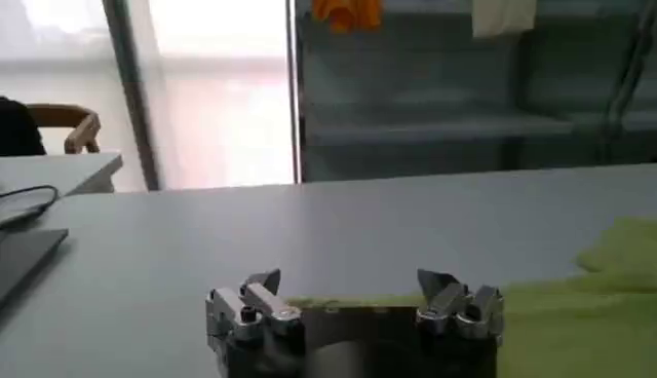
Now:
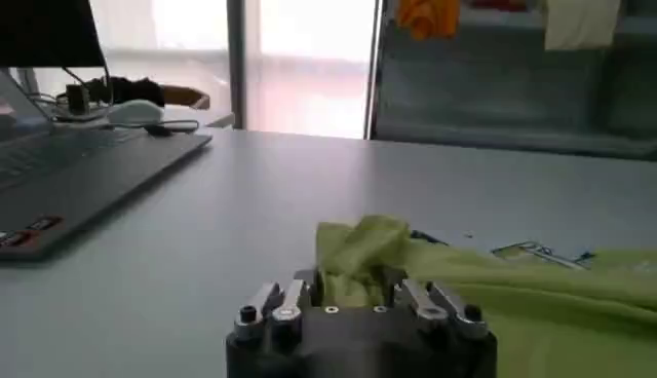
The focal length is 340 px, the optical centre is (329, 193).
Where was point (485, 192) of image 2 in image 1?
[477, 281]
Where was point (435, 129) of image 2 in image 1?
[372, 133]
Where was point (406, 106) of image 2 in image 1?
[334, 104]
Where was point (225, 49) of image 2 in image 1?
[111, 55]
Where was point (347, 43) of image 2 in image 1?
[259, 37]
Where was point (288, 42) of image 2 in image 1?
[190, 40]
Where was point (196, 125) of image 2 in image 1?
[51, 198]
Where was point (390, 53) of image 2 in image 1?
[309, 48]
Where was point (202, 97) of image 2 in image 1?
[88, 116]
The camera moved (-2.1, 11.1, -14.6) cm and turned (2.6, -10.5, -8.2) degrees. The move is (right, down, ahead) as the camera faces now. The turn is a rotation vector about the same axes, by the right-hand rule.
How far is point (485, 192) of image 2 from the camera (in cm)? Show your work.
Match in image 1: (477, 281)
Lens distortion: small
Corrected for the turn = (477, 281) rotated by (-2.6, 10.5, 8.2) degrees = (544, 335)
Disparity in y = 335 − 192 = 143 px
Pixels from centre = 335 − 193 = 142 px
Depth = (focal length × move down − pixels from centre × move ahead) ÷ disparity = (340 × 11.1 − 142 × (-14.6)) ÷ 143 = (3774 − (-2073.2)) ÷ 143 = 5847.2 ÷ 143 = 40.9 cm
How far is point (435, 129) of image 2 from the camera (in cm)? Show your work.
Match in image 1: (372, 133)
Lens distortion: small
Corrected for the turn = (372, 133) rotated by (-2.6, 10.5, 8.2) degrees = (444, 158)
Disparity in y = 158 − 129 = 29 px
Pixels from centre = 158 − 193 = -35 px
Depth = (focal length × move down − pixels from centre × move ahead) ÷ disparity = (340 × 11.1 − (-35) × (-14.6)) ÷ 29 = (3774 − 511) ÷ 29 = 3263 ÷ 29 = 112.5 cm
